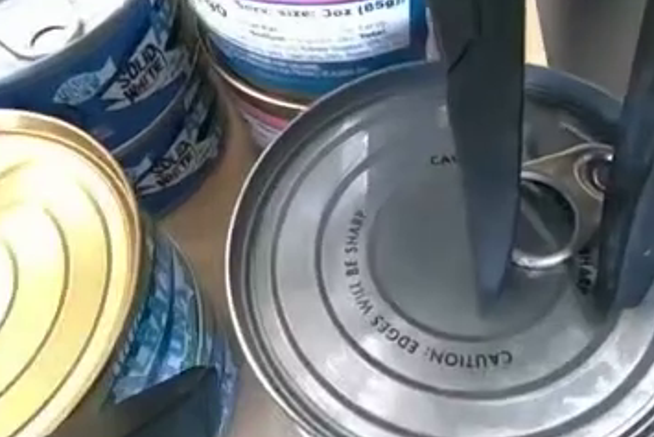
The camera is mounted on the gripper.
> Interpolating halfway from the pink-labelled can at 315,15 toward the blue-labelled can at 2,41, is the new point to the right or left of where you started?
left
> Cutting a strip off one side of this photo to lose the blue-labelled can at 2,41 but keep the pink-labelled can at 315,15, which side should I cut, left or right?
left
